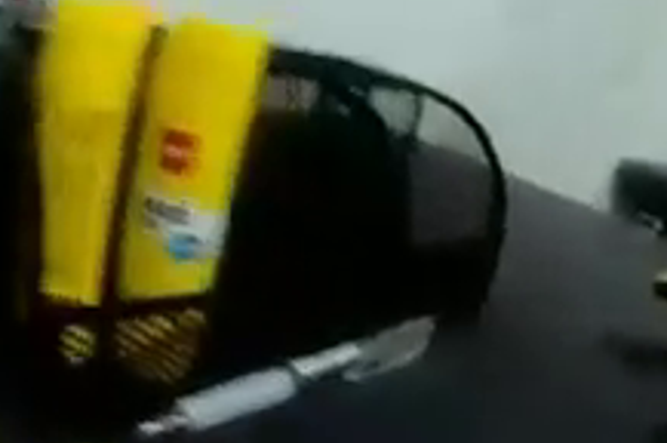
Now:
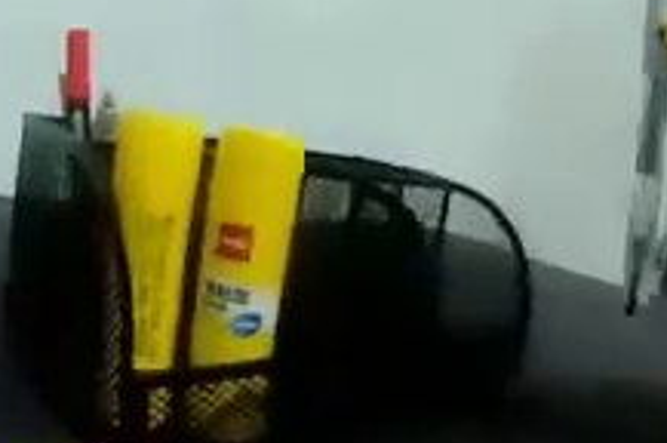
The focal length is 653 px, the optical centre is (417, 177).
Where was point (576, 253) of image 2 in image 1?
[540, 167]
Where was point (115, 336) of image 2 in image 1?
[36, 257]
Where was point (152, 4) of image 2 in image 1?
out of view
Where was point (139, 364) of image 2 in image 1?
[61, 292]
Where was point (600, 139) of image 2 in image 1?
[575, 53]
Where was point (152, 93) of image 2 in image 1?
out of view
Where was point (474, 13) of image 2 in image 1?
out of view
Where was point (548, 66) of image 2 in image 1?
out of view
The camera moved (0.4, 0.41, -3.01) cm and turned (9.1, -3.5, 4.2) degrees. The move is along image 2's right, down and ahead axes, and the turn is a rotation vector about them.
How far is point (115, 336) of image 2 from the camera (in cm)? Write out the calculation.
In image 1: (36, 257)
Lens distortion: too large to triangulate
Depth by eye ~ 18.6 cm
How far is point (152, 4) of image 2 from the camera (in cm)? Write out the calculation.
In image 1: out of view, so can't triangulate
Depth by eye ~ 57.3 cm
